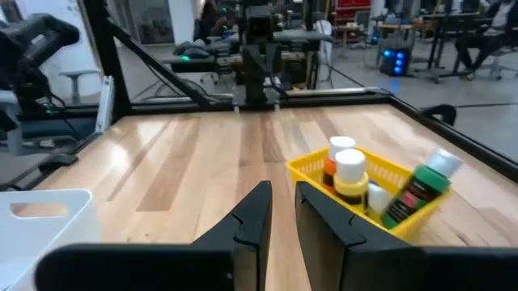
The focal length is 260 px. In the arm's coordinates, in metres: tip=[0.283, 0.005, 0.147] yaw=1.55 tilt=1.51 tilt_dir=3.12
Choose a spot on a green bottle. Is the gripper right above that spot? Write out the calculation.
Green bottle: pixel (426, 184)
Spot straight below the gripper: below the image
Error right in the image ≈ 0.155 m
Error up in the image ≈ 0.132 m
Image right, in the arm's axes = (cos(yaw), sin(yaw)) = (cos(1.55), sin(1.55)) = (0.021, 1.000)
Image up, in the arm's axes = (-sin(yaw), cos(yaw)) = (-1.000, 0.021)
Move = error right × image right + error up × image up = 0.155 × (0.021, 1.000) + 0.132 × (-1.000, 0.021) = (-0.129, 0.158) m
Goal = tip + move = (0.283, 0.005) + (-0.129, 0.158) = (0.154, 0.163) m
Distance to move = √((-0.129)² + 0.158²) = 0.204 m
Lined up (within 0.02 m)? 0.204 ≥ 0.02, so no
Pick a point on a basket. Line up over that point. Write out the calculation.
Basket: pixel (389, 174)
Spot straight below the gripper: below the image
Error right in the image ≈ 0.150 m
Error up in the image ≈ 0.193 m
Image right, in the arm's axes = (cos(yaw), sin(yaw)) = (cos(1.55), sin(1.55)) = (0.021, 1.000)
Image up, in the arm's axes = (-sin(yaw), cos(yaw)) = (-1.000, 0.021)
Move = error right × image right + error up × image up = 0.150 × (0.021, 1.000) + 0.193 × (-1.000, 0.021) = (-0.190, 0.154) m
Goal = tip + move = (0.283, 0.005) + (-0.190, 0.154) = (0.093, 0.159) m
Distance to move = √((-0.190)² + 0.154²) = 0.245 m
Lined up already (within 0.02 m)? 0.245 ≥ 0.02, so no
